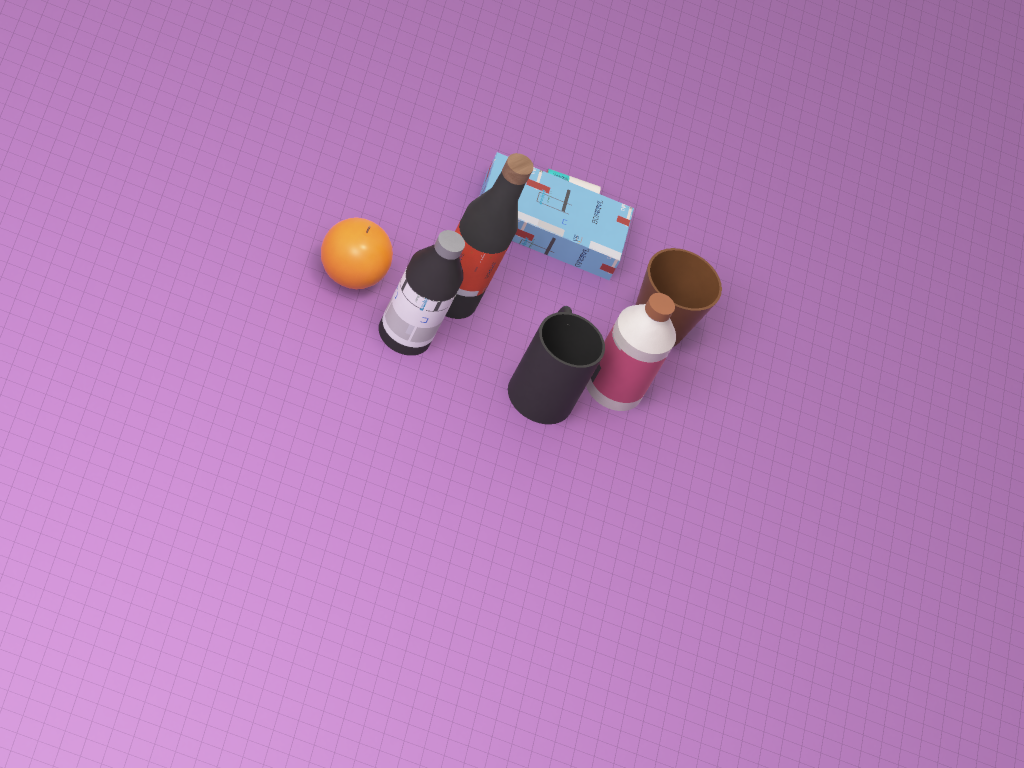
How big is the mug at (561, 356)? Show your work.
Physical span ≈ 12.6 cm
Edges: (527, 418), (584, 318)
Span in the image = √((584 − 527)² + (418 − 318)²) = 115 px
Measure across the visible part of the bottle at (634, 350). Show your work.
Physical span ≈ 6.6 cm
Edges: (608, 335), (660, 365)
Span in the image = √((660 − 608)² + (365 − 335)²) = 60 px
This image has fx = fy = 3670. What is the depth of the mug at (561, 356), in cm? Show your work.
Depth = focal length × physical span ÷ span in the image = 3670 × 12.6 ÷ 115 = 402.1 cm
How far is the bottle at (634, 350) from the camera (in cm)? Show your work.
Depth = focal length × physical span ÷ span in the image = 3670 × 6.6 ÷ 60 = 403.7 cm
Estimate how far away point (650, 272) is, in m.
4.126
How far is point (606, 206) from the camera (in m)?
4.204
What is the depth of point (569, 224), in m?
4.166
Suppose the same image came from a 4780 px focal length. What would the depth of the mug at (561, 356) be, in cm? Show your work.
Depth = focal length × physical span ÷ span in the image = 4780 × 12.6 ÷ 115 = 523.7 cm
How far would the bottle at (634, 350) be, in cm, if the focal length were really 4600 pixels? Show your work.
Depth = focal length × physical span ÷ span in the image = 4600 × 6.6 ÷ 60 = 506.0 cm
